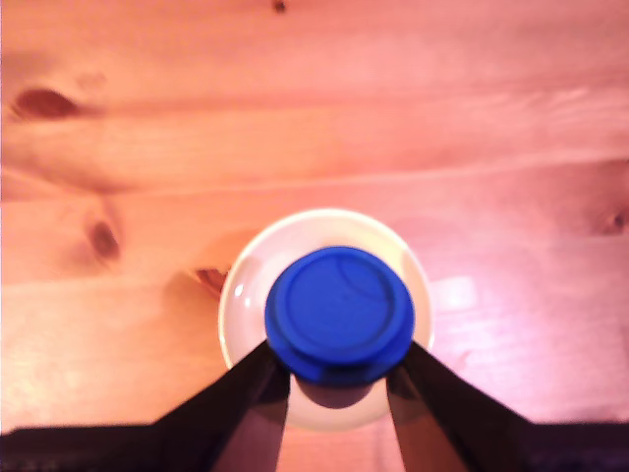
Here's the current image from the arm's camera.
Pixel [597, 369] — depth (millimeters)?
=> 244 mm
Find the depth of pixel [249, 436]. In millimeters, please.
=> 90 mm
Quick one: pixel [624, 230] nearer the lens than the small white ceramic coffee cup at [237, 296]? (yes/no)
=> no
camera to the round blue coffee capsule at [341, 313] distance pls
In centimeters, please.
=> 9.2 cm
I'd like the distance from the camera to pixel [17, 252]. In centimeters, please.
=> 24.7 cm
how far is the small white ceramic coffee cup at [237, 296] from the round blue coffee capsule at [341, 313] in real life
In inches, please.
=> 3.5 in
